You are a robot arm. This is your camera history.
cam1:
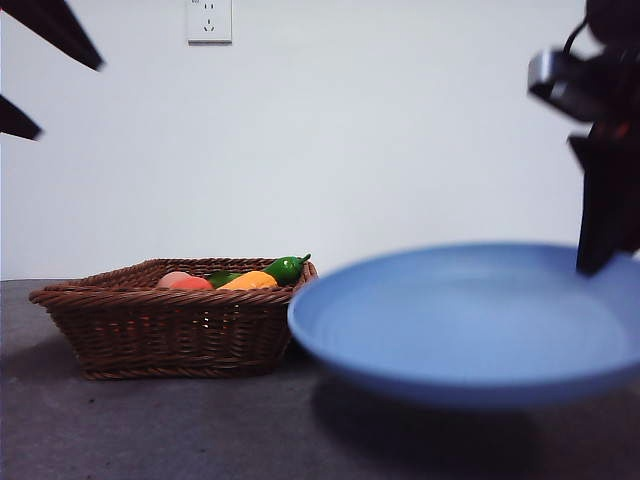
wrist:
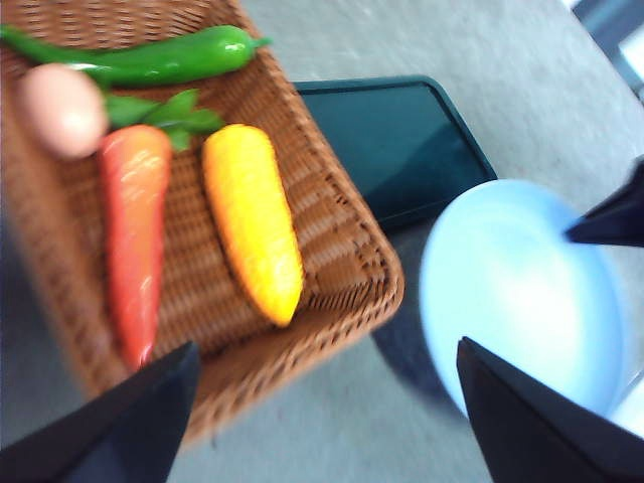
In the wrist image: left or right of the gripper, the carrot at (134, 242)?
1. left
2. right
1. left
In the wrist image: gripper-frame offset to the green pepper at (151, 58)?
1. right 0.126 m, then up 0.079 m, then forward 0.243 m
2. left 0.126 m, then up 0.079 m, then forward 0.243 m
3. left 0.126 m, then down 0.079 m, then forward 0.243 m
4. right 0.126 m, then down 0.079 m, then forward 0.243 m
2. left 0.126 m, then up 0.079 m, then forward 0.243 m
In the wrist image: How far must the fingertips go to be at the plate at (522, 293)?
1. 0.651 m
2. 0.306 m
2. 0.306 m
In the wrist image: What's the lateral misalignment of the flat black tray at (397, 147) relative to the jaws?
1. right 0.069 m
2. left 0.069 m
1. right 0.069 m
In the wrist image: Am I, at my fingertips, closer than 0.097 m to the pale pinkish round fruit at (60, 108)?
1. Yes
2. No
2. No
